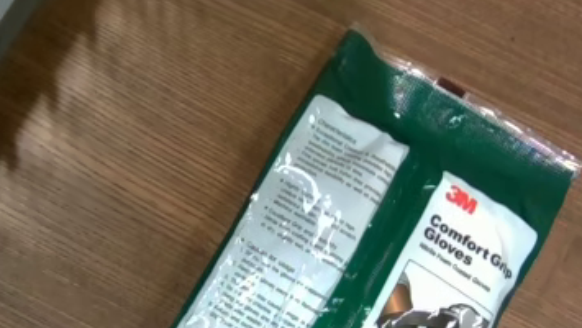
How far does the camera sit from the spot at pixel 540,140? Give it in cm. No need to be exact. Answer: 29 centimeters.
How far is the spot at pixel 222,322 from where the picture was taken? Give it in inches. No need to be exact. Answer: 9 inches.
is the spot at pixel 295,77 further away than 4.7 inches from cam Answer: Yes.
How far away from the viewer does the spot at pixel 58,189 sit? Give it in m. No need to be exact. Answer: 0.24 meters.
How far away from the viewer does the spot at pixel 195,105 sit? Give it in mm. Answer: 264 millimeters.
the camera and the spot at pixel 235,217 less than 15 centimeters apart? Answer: No.
